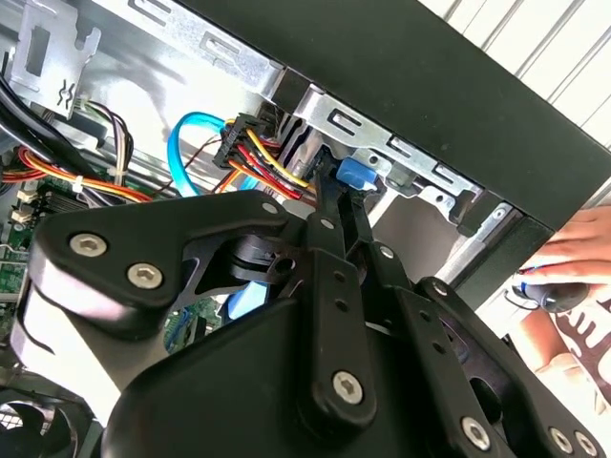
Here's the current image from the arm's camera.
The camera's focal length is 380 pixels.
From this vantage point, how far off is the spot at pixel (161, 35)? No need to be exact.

The depth is 114 millimeters.

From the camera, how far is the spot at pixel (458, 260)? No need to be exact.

Depth: 172 millimeters.

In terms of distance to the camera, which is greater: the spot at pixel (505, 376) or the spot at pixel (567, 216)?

The spot at pixel (567, 216) lies farther out.

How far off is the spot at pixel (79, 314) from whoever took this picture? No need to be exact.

Maybe 67 millimeters.

